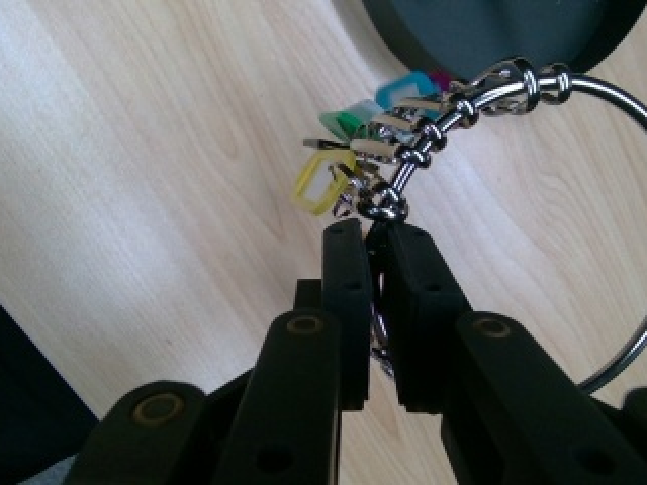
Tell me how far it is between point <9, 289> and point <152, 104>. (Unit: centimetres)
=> 11.4 cm
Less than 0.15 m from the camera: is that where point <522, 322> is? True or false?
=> False
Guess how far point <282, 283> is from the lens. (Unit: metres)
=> 0.241 m
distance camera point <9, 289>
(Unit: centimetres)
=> 21.7 cm
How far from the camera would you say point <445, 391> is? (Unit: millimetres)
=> 77 mm
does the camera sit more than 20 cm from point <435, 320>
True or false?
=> False
